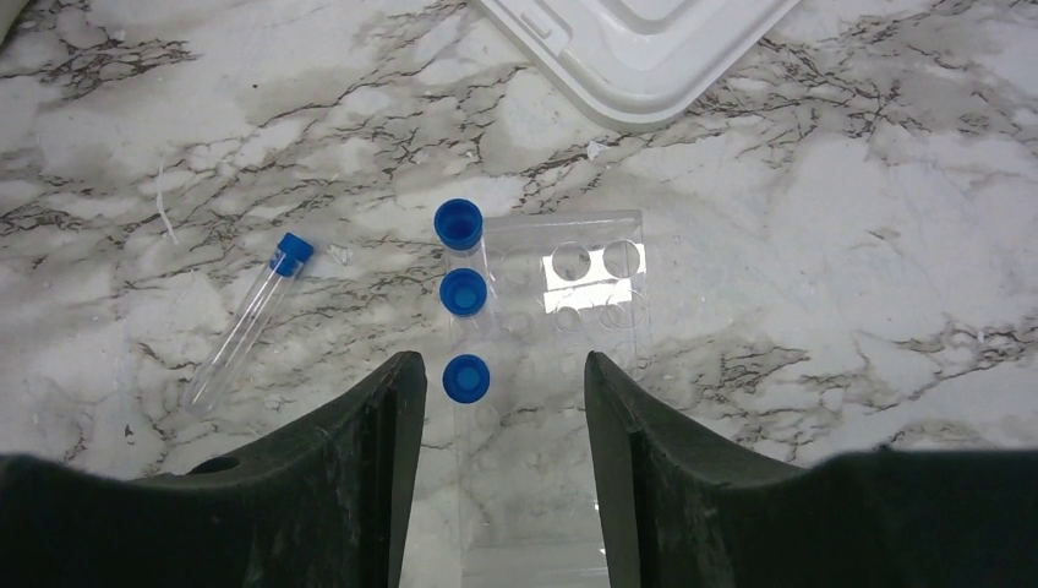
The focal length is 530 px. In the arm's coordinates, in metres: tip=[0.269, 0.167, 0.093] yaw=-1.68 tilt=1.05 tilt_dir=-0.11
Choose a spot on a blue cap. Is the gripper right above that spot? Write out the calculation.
Blue cap: pixel (466, 374)
Going straight down, the gripper lands at: (512, 373)
Offset right in the picture ≈ -0.009 m
Offset up in the picture ≈ -0.003 m
Picture right, in the arm's axes = (cos(yaw), sin(yaw)) = (cos(-1.68), sin(-1.68)) = (-0.109, -0.994)
Picture up, in the arm's axes = (-sin(yaw), cos(yaw)) = (0.994, -0.109)
Move = offset right · picture right + offset up · picture up = -0.009 · (-0.109, -0.994) + (-0.003) · (0.994, -0.109) = (-0.002, 0.009) m
Goal = tip + move = (0.269, 0.167) + (-0.002, 0.009) = (0.267, 0.176) m
Length of the move = √((-0.002)² + 0.009²) = 0.009 m
Lined up (within 0.02 m)? 0.009 < 0.02, so yes
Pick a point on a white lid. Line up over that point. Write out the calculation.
White lid: pixel (632, 54)
Going straight down, the gripper lands at: (512, 373)
Offset right in the picture ≈ 0.054 m
Offset up in the picture ≈ 0.135 m
Picture right, in the arm's axes = (cos(yaw), sin(yaw)) = (cos(-1.68), sin(-1.68)) = (-0.109, -0.994)
Picture up, in the arm's axes = (-sin(yaw), cos(yaw)) = (0.994, -0.109)
Move = offset right · picture right + offset up · picture up = 0.054 · (-0.109, -0.994) + 0.135 · (0.994, -0.109) = (0.128, -0.068) m
Goal = tip + move = (0.269, 0.167) + (0.128, -0.068) = (0.397, 0.099) m
Length of the move = √(0.128² + (-0.068)²) = 0.145 m
Lined up before moving (within 0.02 m)? 0.145 ≥ 0.02, so no
